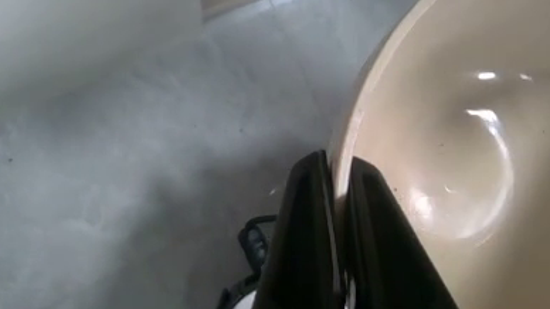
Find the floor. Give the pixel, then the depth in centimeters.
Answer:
(61, 216), 62.2 centimeters

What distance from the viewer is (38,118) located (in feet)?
2.037

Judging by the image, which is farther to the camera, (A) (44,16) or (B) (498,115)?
(A) (44,16)

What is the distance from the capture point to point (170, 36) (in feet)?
1.705

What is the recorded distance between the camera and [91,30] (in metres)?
0.419

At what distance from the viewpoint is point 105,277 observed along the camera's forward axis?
0.629 metres

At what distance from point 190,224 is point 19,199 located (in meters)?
0.222

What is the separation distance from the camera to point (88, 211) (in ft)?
2.060

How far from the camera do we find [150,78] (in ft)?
2.123

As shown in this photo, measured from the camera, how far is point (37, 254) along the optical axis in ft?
2.019

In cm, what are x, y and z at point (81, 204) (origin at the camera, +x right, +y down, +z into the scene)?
(-25.8, 6.8, 62.7)

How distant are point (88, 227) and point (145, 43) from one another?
0.893ft

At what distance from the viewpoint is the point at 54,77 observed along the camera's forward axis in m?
0.486

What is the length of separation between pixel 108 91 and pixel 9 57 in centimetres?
24.0

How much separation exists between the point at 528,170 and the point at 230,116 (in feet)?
1.709

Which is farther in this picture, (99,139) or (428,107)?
(99,139)

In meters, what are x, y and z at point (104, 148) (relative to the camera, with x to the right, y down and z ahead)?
(-0.228, -0.008, 0.634)

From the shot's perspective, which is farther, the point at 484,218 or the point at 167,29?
the point at 167,29
